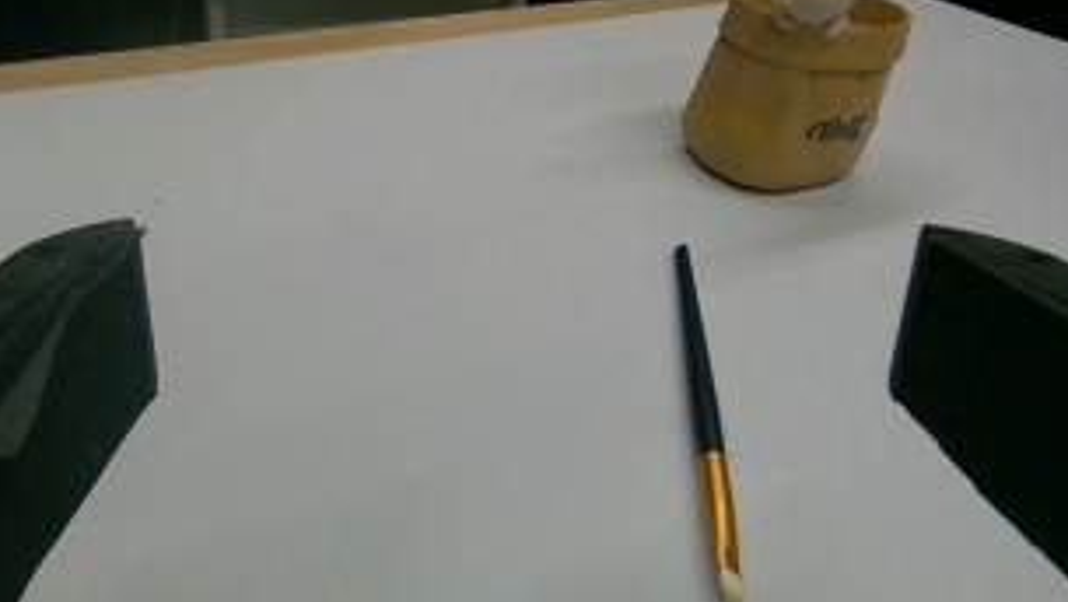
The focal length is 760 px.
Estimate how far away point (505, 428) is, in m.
0.22
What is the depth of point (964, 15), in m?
0.60
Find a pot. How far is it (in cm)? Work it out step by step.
Position in the image: (796, 92)
Edge pixels: (712, 50), (877, 118)
Size in pixels = √((877 − 712)² + (118 − 50)²) = 178 px
Physical size ≈ 7.8 cm
Distance = focal length × physical size / size in pixels = 760 × 7.8 / 178 = 33.3 cm
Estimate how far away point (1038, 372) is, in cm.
7.0
